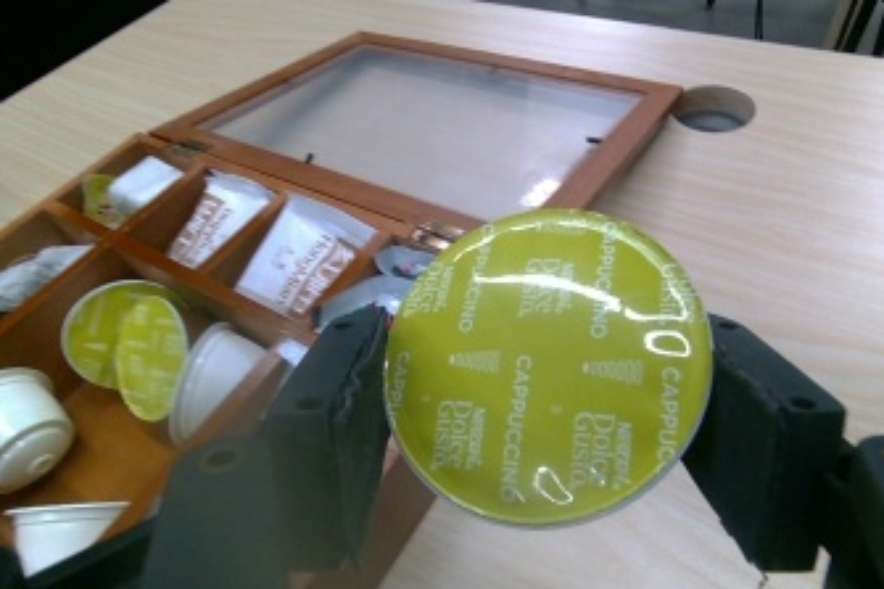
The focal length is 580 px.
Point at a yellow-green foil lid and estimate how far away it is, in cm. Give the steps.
Pixel: (547, 379)
Endpoints: (386, 367), (711, 367)
Size in pixels = 711 - 386 = 325 px
Real size: about 4.8 cm
Depth = focal length * real size / size in pixels = 580 * 4.8 / 325 = 8.6 cm
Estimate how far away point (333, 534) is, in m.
0.073
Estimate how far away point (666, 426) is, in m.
0.080
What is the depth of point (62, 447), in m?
0.244
